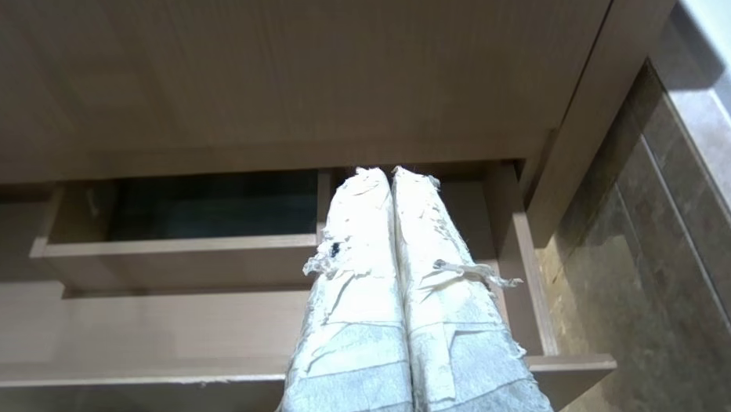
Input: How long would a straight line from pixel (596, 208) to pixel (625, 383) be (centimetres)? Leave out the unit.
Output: 24
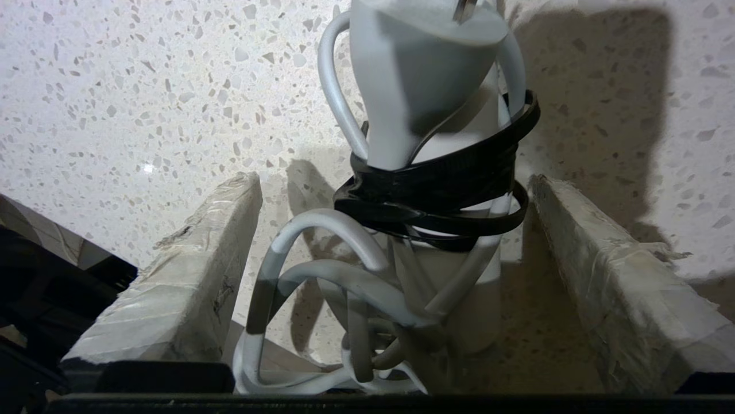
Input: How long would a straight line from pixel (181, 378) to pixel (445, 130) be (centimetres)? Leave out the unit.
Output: 7
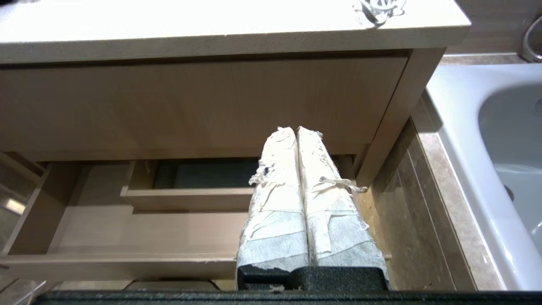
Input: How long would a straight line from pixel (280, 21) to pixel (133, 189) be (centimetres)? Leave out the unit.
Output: 69
